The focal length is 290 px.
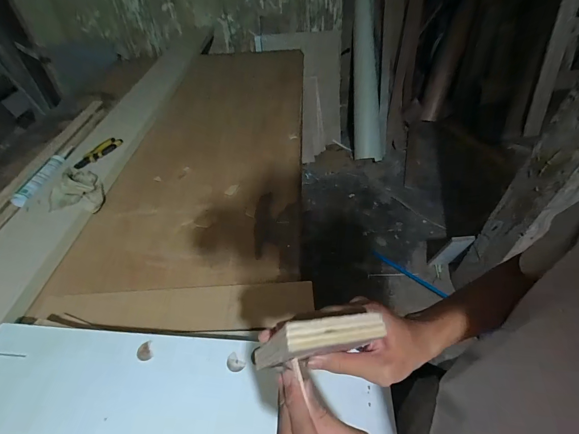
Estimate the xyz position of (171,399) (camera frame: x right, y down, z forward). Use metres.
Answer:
(-0.197, 0.305, 0.484)

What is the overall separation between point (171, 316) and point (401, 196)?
206.3cm

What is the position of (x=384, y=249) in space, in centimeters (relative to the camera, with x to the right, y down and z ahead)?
(62.6, 21.4, 191.6)

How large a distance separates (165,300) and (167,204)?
0.354m

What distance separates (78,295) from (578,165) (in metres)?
1.424

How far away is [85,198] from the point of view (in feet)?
2.885

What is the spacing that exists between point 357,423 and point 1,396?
59.9 cm

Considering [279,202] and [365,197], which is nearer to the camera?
[279,202]

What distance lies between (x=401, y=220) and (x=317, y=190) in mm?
645

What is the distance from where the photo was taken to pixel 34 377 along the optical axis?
515 millimetres

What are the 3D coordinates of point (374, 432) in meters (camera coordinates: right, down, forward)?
(0.128, 0.325, 0.435)

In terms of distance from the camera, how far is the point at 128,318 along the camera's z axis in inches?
25.55

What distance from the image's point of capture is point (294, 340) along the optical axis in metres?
0.206

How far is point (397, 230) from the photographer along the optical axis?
2029 mm

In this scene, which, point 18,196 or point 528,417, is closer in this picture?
point 528,417

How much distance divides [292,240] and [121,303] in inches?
17.34

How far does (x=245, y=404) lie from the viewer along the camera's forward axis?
0.475 m

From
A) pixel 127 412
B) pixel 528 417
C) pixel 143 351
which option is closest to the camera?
pixel 528 417

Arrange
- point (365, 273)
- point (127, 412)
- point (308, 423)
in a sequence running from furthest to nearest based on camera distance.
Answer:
point (365, 273) → point (127, 412) → point (308, 423)

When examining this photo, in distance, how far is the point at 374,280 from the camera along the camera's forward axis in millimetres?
1733

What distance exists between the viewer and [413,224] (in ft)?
6.699

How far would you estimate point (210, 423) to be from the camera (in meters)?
0.461

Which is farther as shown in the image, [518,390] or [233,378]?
[233,378]
